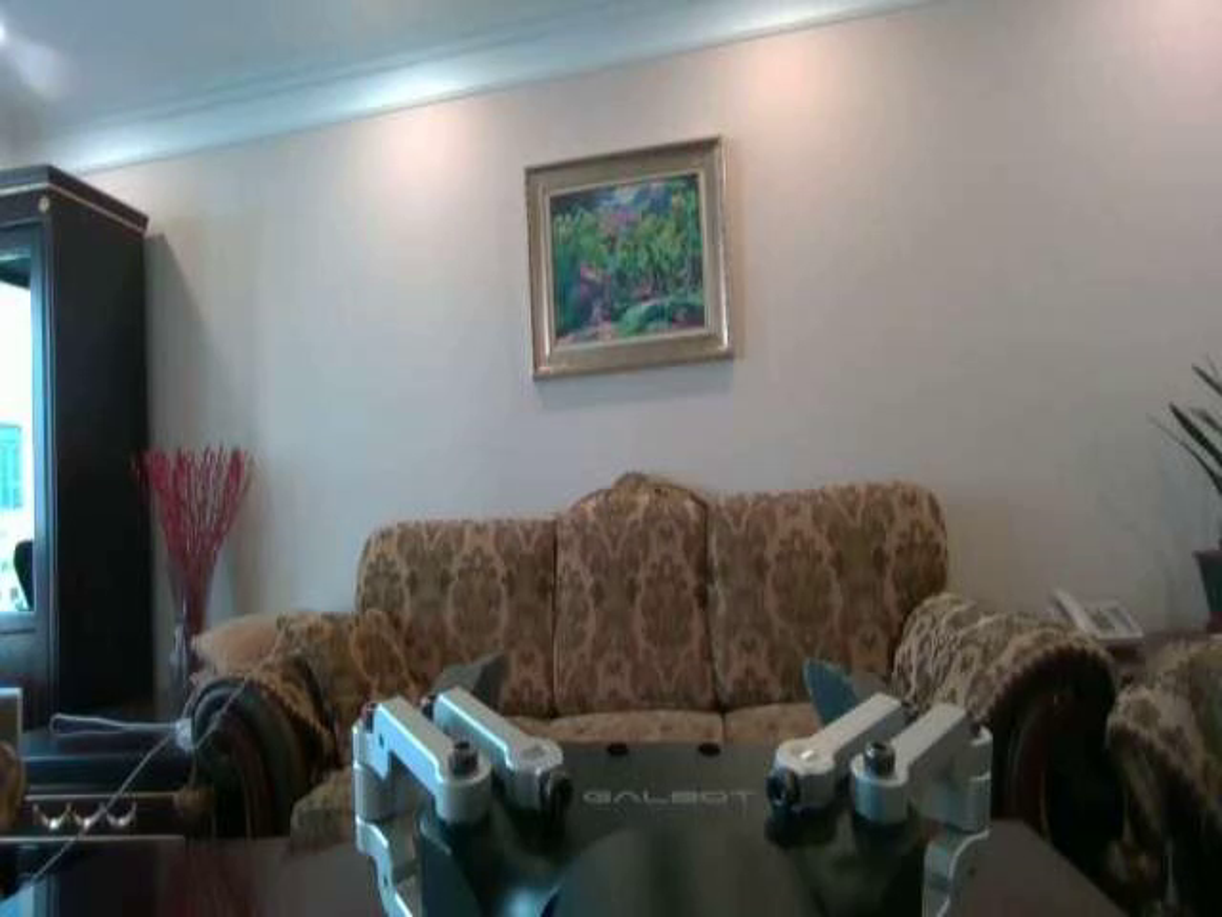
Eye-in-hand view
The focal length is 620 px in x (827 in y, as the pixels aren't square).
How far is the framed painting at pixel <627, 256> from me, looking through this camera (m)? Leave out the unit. 2.445
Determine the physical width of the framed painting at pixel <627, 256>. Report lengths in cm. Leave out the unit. 77.7
